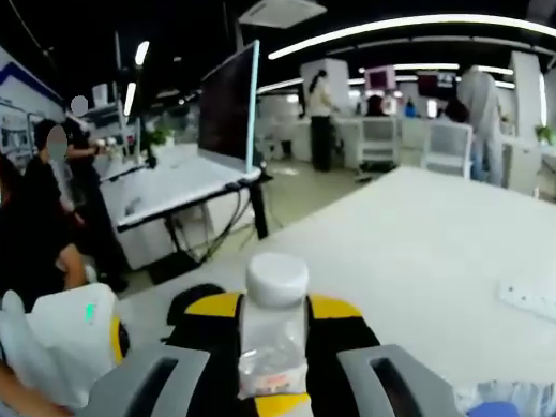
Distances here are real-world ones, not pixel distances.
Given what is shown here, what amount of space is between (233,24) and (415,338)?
0.71 metres

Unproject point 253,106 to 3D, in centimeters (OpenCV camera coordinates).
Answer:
(-4.0, -17.0, 35.1)

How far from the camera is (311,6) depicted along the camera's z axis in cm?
199.6

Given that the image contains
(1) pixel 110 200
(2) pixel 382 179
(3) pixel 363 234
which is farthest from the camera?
(1) pixel 110 200

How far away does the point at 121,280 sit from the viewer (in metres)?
1.39

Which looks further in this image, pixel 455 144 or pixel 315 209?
pixel 315 209

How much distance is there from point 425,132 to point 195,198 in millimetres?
2009

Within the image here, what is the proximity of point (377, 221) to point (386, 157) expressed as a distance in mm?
2309

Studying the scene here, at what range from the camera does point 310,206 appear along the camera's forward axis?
2.46m

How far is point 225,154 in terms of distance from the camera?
1.506 feet

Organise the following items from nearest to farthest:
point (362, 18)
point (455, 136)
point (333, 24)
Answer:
point (455, 136)
point (362, 18)
point (333, 24)

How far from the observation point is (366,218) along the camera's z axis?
50.4cm

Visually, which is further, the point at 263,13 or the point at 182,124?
the point at 182,124

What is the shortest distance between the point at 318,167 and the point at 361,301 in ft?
11.10

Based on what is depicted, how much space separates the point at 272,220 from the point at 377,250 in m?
1.87

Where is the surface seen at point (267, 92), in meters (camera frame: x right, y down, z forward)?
(-0.245, -2.807, 5.008)

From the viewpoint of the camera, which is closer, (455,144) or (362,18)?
(455,144)

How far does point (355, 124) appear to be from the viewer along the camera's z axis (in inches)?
123.03

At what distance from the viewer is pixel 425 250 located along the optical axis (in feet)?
1.17

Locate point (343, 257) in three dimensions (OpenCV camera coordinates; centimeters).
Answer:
(11.6, 8.8, 38.6)

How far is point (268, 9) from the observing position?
1.99 meters

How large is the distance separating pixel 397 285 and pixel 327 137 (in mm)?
3228

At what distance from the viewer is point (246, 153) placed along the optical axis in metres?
0.38
